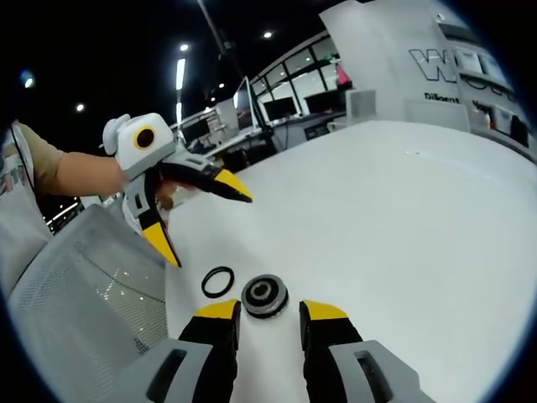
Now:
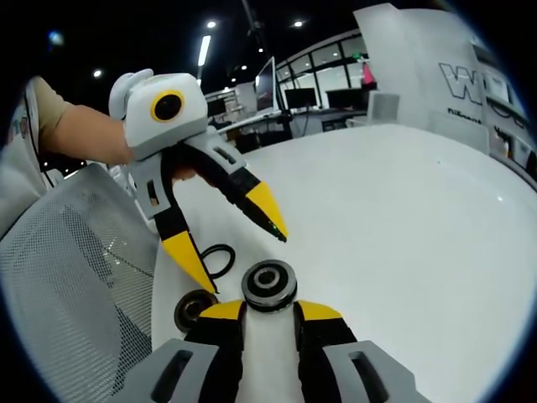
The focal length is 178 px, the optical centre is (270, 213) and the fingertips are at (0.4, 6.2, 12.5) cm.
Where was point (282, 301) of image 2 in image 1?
[276, 308]
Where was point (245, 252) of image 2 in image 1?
[242, 270]
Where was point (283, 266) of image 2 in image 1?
[274, 279]
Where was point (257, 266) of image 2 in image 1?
[252, 281]
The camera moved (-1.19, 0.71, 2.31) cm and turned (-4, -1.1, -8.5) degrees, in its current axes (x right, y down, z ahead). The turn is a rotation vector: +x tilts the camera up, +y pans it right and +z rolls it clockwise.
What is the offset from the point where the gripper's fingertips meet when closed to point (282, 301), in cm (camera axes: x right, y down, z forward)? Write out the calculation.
Match in image 1: (276, 308)
Lens distortion: too large to triangulate
Estimated depth ≈ 11.6 cm
Right of the camera ≈ 0.9 cm
Down from the camera ≈ 6.3 cm
Offset = (right, down, depth) - fingertips = (0.9, 6.3, 11.6) - (0.4, 6.2, 12.5) = (0.5, 0.1, -0.9) cm
If I closed now, would that point be between the fingertips? yes
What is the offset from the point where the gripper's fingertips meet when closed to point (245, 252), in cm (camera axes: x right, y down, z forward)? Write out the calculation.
Match in image 1: (242, 270)
Lens distortion: small
Without the rotation = (242, 270) rotated by (4, 1.1, 8.5) degrees = (239, 252)
Parallax in x = 239 - 245 = -6 px, too small to triangulate
Estimated depth ≈ 18.5 cm
Right of the camera ≈ -2.7 cm
Down from the camera ≈ 4.2 cm
Offset = (right, down, depth) - fingertips = (-2.7, 4.2, 18.5) - (0.4, 6.2, 12.5) = (-3.1, -2.0, 6.0) cm
If I closed now, would that point be between the fingertips? no
